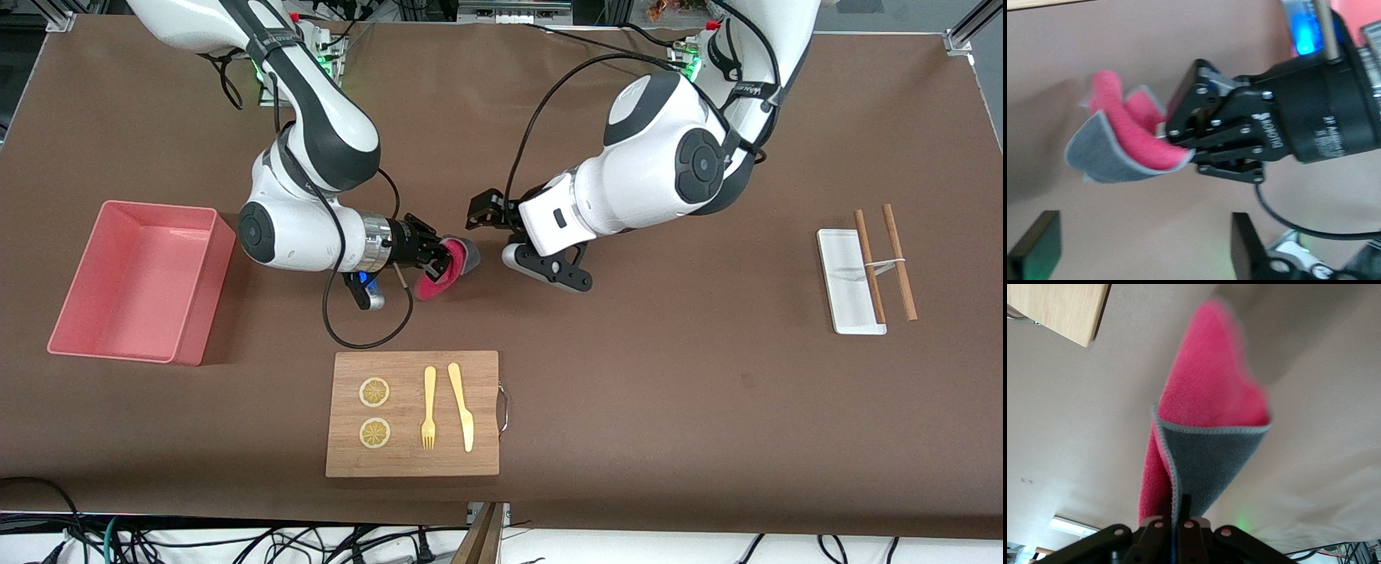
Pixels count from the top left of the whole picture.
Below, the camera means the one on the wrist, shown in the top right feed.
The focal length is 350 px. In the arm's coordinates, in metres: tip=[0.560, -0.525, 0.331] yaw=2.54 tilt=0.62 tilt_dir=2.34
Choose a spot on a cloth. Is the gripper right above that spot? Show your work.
Cloth: at (1125, 140)
Spot straight below the gripper: (1011, 104)
Offset right in the image ≈ 0.062 m
Offset up in the image ≈ -0.009 m
Image right, in the arm's axes = (cos(yaw), sin(yaw)) = (cos(2.54), sin(2.54)) = (-0.824, 0.566)
Image up, in the arm's axes = (-sin(yaw), cos(yaw)) = (-0.566, -0.824)
Move = offset right × image right + offset up × image up = 0.062 × (-0.824, 0.566) + (-0.009) × (-0.566, -0.824) = (-0.046, 0.043) m
New position = tip + move = (0.560, -0.525) + (-0.046, 0.043) = (0.514, -0.482) m
Distance to move = √((-0.046)² + 0.043²) = 0.063 m
Lined up (within 0.02 m)? 0.063 ≥ 0.02, so no
